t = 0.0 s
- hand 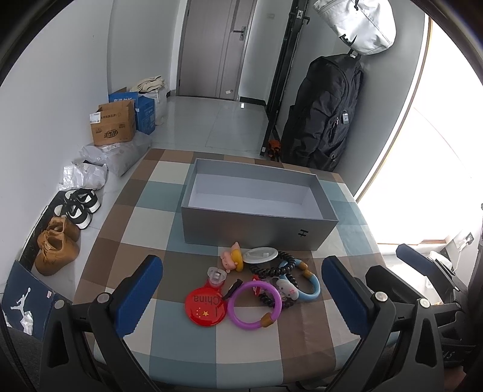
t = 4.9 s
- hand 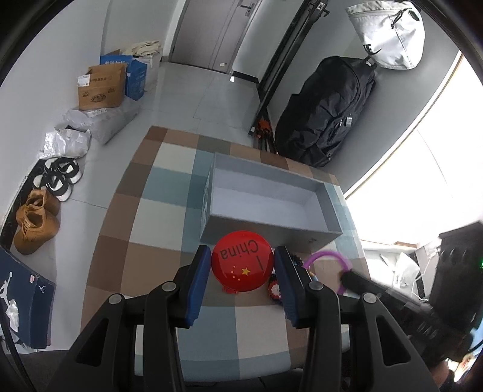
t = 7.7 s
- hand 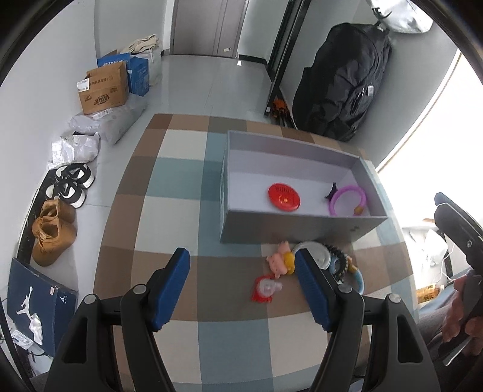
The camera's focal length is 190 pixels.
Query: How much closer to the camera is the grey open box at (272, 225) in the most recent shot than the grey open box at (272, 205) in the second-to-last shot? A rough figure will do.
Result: 145 mm
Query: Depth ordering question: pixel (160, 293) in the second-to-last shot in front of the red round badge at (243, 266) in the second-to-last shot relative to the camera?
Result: Yes
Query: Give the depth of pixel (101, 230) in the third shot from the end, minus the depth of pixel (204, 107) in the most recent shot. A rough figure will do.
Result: -841 mm
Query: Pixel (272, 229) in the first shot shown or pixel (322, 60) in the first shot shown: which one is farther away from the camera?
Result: Pixel (322, 60) in the first shot shown
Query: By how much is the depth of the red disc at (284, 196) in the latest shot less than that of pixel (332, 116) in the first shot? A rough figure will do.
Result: 216 mm
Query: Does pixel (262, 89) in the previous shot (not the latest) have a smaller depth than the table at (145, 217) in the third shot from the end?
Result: No
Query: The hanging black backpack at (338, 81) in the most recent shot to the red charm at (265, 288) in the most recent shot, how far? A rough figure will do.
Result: Approximately 505 mm
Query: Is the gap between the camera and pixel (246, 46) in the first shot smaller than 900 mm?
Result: No
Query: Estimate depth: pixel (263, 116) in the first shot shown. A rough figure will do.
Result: Approximately 1913 mm
